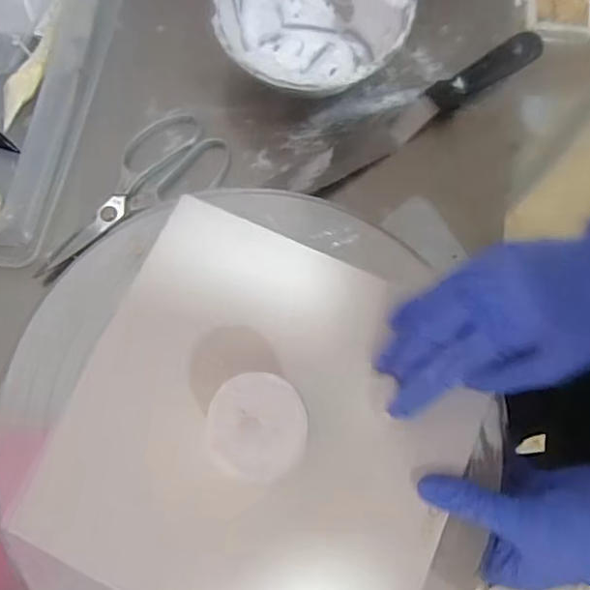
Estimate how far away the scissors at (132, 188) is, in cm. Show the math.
Edges: (35, 273), (230, 160)
Real span across the line of sight ≈ 19.9 cm
Apparent span = sqrt((230 - 35)^2 + (273 - 160)^2) = 225 px
Focal length ≈ 590 px
Depth = focal length * real span / apparent span = 590 * 19.9 / 225 = 52.2 cm
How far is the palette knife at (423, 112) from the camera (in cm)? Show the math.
Edges: (304, 190), (543, 41)
Real span across the line of sight ≈ 25.6 cm
Apparent span = sqrt((543 - 304)^2 + (190 - 41)^2) = 282 px
Depth = focal length * real span / apparent span = 590 * 25.6 / 282 = 53.6 cm
